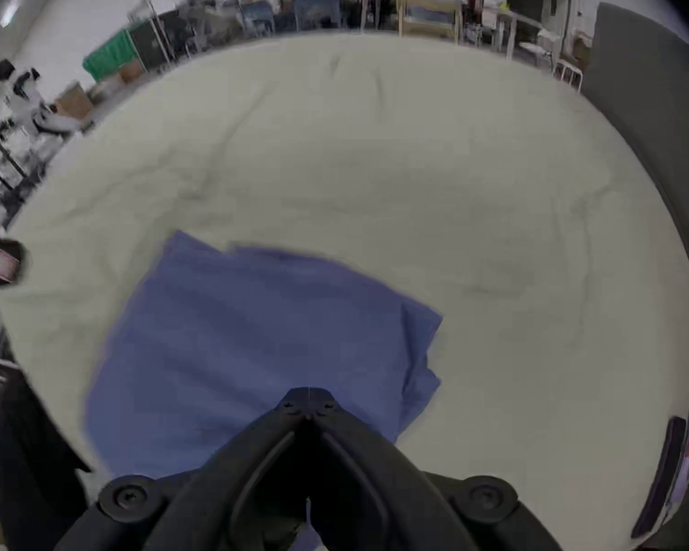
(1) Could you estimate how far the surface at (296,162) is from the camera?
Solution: 286 mm
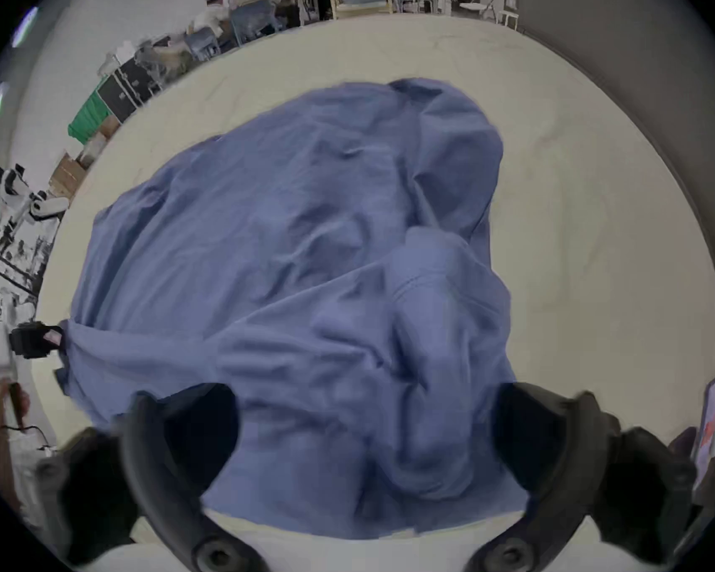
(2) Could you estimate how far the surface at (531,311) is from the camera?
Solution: 129 mm
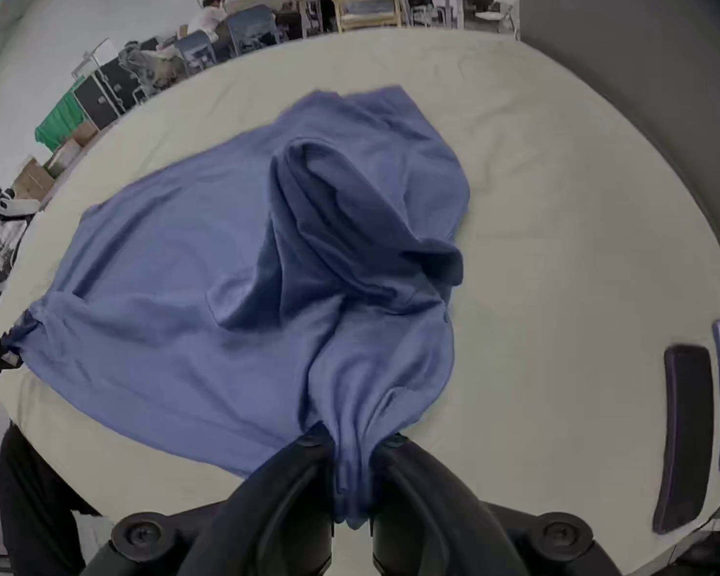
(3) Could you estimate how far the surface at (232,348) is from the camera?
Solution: 165 mm
